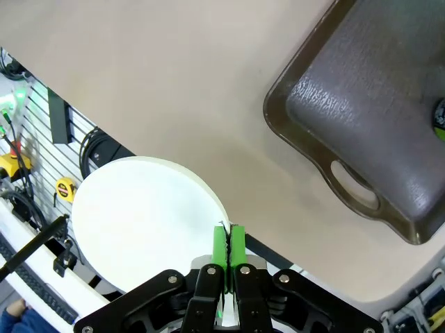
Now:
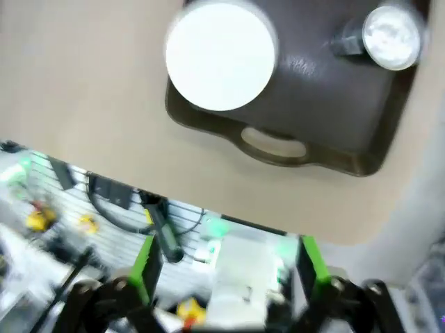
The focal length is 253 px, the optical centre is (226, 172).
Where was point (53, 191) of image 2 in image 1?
[39, 138]
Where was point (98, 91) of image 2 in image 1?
[170, 45]
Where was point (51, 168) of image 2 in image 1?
[46, 113]
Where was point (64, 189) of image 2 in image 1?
[54, 141]
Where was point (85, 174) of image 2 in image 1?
[86, 134]
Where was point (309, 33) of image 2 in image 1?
[426, 95]
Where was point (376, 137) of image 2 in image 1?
[433, 211]
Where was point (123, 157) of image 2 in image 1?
[166, 136]
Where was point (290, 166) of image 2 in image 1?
[366, 217]
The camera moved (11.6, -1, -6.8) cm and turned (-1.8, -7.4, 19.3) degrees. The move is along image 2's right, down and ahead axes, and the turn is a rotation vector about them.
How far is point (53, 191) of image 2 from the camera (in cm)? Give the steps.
Match in image 1: (39, 138)
Lens distortion: too large to triangulate
Depth by eye: about 65.7 cm
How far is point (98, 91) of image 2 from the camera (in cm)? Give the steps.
Match in image 1: (170, 45)
Lens distortion: too large to triangulate
Depth by eye: about 33.5 cm
